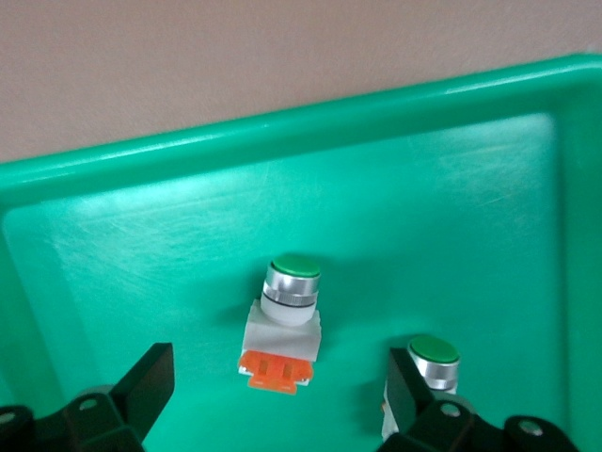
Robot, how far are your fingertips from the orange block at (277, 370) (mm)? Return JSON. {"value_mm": 13}
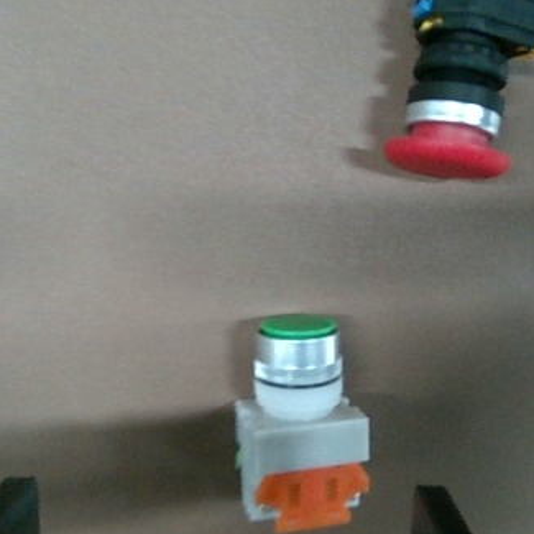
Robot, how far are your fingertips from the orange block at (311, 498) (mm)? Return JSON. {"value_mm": 38}
